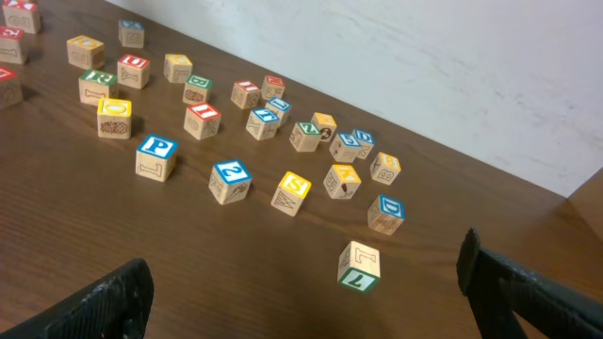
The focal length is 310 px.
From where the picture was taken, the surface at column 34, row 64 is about 36.6 centimetres away.
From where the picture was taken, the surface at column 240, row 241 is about 28.5 centimetres away.
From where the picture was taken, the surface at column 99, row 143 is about 31.1 centimetres away.
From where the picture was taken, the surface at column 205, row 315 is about 22.6 centimetres away.
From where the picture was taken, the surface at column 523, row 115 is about 56.7 centimetres away.
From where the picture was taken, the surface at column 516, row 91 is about 54.5 centimetres away.
